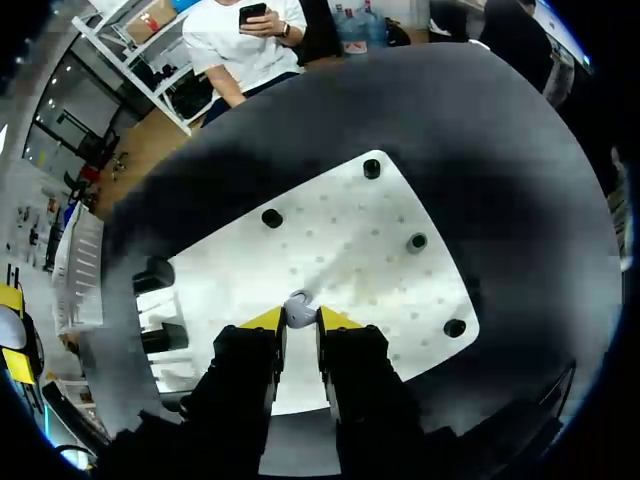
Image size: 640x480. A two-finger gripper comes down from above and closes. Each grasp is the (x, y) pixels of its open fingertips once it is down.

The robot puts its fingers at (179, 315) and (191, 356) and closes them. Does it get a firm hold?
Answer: Yes

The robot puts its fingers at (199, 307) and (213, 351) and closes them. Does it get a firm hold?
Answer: No

